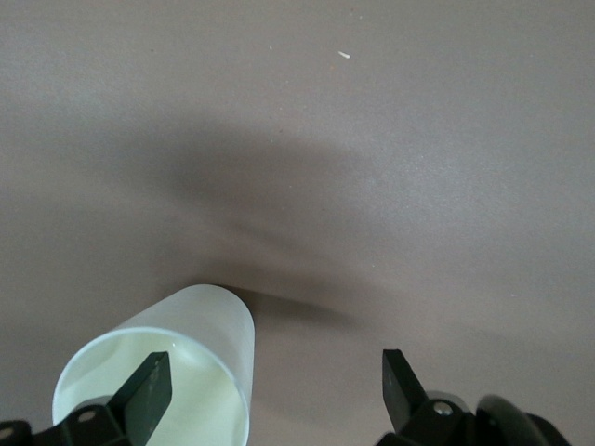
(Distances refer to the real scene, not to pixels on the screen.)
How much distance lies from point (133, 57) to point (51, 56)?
0.153ft

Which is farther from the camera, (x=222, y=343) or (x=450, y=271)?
(x=450, y=271)

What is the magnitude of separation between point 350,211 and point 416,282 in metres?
0.056

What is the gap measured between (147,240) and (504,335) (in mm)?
216

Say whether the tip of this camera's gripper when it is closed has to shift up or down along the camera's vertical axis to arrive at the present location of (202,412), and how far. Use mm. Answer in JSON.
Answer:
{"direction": "down", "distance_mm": 38}

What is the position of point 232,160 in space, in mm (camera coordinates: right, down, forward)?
(-37, -36, 201)

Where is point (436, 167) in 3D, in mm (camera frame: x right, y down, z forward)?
(75, -31, 196)

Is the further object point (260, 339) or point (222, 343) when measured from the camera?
point (260, 339)

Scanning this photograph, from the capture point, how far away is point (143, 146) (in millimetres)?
203

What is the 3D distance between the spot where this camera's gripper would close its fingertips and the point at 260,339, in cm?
5.5

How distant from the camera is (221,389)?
0.656 ft

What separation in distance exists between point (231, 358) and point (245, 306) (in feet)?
0.235

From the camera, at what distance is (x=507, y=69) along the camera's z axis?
18.6cm

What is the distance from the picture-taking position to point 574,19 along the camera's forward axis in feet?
0.595

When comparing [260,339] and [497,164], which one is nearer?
[497,164]

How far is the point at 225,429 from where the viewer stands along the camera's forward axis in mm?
167

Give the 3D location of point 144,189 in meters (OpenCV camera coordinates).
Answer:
(-0.089, -0.020, 0.206)

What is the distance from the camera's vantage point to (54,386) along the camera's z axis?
0.750 feet

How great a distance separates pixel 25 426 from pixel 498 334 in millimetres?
220

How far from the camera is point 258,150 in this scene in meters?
0.200

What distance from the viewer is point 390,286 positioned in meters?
0.207

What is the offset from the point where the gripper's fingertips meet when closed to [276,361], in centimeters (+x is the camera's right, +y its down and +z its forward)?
(-0.3, 2.4, 5.4)

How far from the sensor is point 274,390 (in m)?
0.221

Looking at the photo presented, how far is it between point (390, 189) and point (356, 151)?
0.028 meters

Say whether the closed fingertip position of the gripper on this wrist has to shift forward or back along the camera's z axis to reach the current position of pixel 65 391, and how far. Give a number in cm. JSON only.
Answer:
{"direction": "back", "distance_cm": 2.4}
